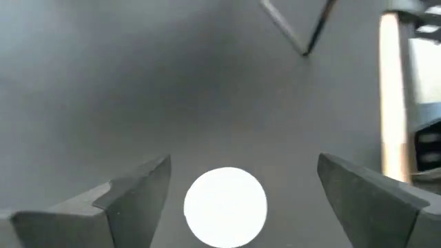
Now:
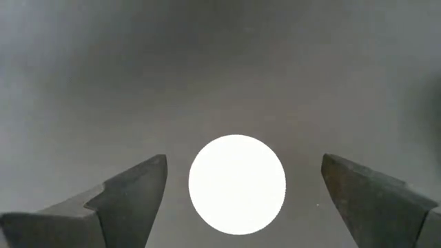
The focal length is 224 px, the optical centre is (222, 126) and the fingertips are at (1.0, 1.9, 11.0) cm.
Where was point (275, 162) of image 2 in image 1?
[258, 188]
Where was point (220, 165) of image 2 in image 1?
[213, 190]
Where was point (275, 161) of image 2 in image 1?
[259, 187]
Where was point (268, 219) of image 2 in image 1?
[251, 234]
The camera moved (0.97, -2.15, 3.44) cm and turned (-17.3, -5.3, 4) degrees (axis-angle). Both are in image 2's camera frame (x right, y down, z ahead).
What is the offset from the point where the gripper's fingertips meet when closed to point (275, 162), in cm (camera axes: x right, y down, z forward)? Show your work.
Match in image 1: (258, 188)
Lens distortion: small
With the camera's turn undone = (258, 188) rotated by (17.3, 5.3, -4) degrees = (280, 116)
Shift in y = 116 - 162 = -46 px
Pixels from centre = 116 - 126 = -10 px
Depth = (focal length * move down - pixels from centre * move ahead) / shift = (224 * (-2.15) - (-10) * 3.44) / (-46) = (-481.6 - (-34.4)) / (-46) = -447.2 / (-46) = 9.7 cm
Right of the camera = (x - centre x) * depth / focal length = (275 - 222) * 9.7 / 224 = 2.3 cm
Down from the camera = (y - centre y) * depth / focal length = (162 - 126) * 9.7 / 224 = 1.6 cm
From the fingertips = (right, down, depth) - fingertips = (2.3, 1.6, 9.7) - (1.0, 1.9, 11.0) = (1.3, -0.3, -1.3) cm
Would the fingertips close on that exact spot? yes
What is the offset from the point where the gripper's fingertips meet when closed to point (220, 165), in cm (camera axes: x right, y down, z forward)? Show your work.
Match in image 1: (213, 190)
Lens distortion: small
With the camera's turn undone = (213, 190) rotated by (17.3, 5.3, -4) degrees = (236, 120)
Shift in y = 120 - 165 = -45 px
Pixels from centre = 120 - 126 = -6 px
Depth = (focal length * move down - pixels from centre * move ahead) / shift = (224 * (-2.15) - (-6) * 3.44) / (-45) = (-481.6 - (-20.64)) / (-45) = -460.96 / (-45) = 10.2 cm
Right of the camera = (x - centre x) * depth / focal length = (220 - 222) * 10.2 / 224 = -0.1 cm
Down from the camera = (y - centre y) * depth / focal length = (165 - 126) * 10.2 / 224 = 1.8 cm
From the fingertips = (right, down, depth) - fingertips = (-0.1, 1.8, 10.2) - (1.0, 1.9, 11.0) = (-1.1, -0.1, -0.8) cm
Would the fingertips close on that exact spot? yes
